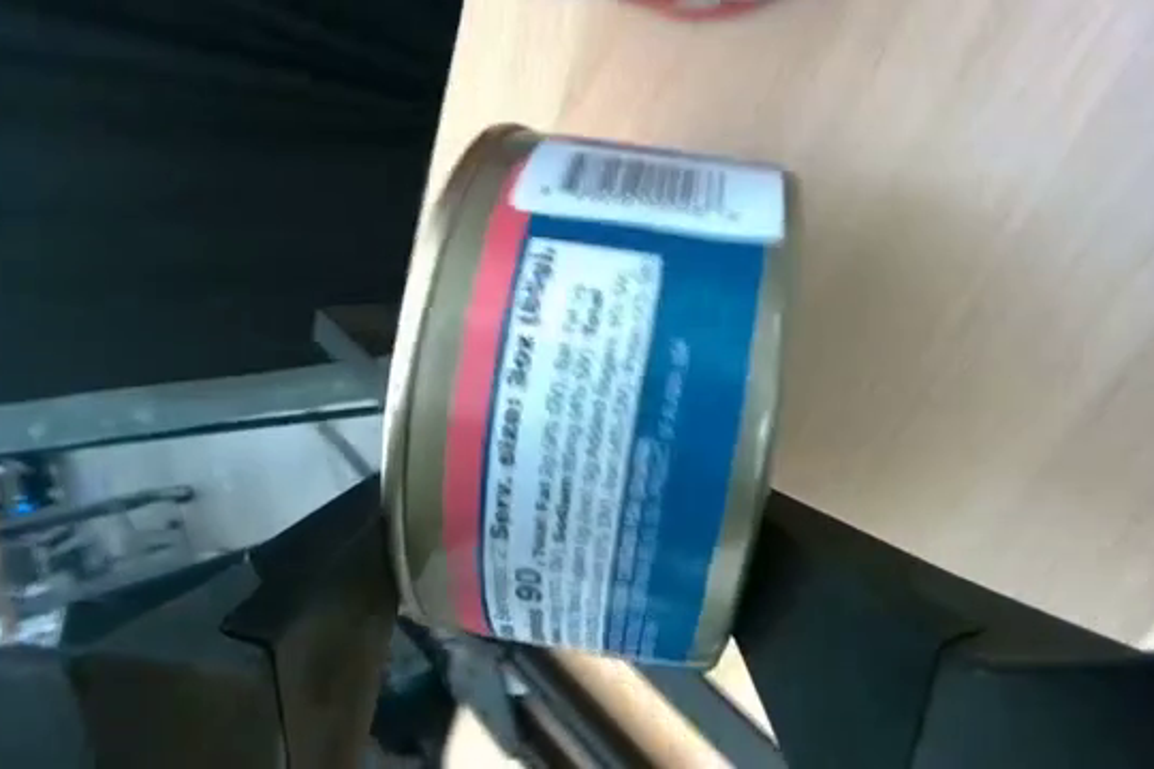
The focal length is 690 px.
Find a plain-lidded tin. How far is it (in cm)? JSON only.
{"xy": [582, 387], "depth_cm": 7.1}
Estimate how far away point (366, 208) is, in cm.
113.4
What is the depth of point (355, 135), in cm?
107.0
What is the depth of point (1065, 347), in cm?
10.1
